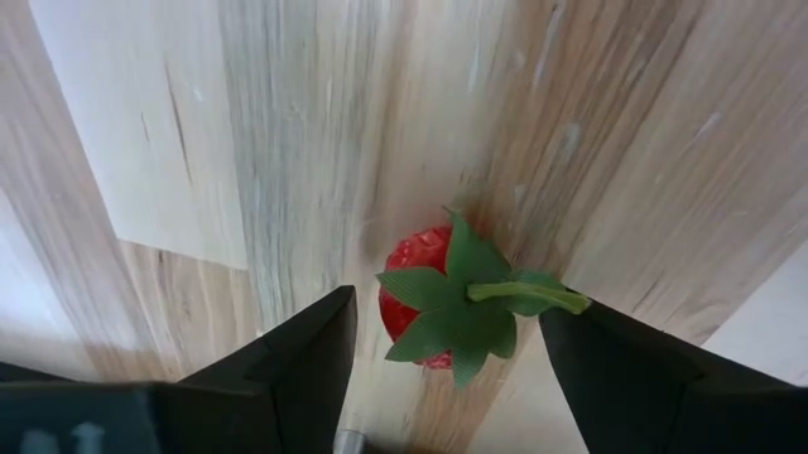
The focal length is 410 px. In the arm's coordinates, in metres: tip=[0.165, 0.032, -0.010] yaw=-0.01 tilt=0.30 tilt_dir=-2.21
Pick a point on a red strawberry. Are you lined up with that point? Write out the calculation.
Red strawberry: at (418, 296)
Spot straight below the gripper: (446, 302)
Offset right in the image: about -0.004 m
Offset up in the image: about 0.020 m
Image right, in the arm's axes = (cos(yaw), sin(yaw)) = (cos(-0.01), sin(-0.01)) = (1.000, -0.010)
Image up, in the arm's axes = (-sin(yaw), cos(yaw)) = (0.010, 1.000)
Move = offset right * image right + offset up * image up = -0.004 * (1.000, -0.010) + 0.020 * (0.010, 1.000) = (-0.004, 0.020) m
Target = tip + move = (0.165, 0.032) + (-0.004, 0.020) = (0.161, 0.052) m
Distance to move = sqrt((-0.004)^2 + 0.020^2) = 0.02040 m
Lined up (within 0.02 m)? 0.02040 >= 0.02, so no
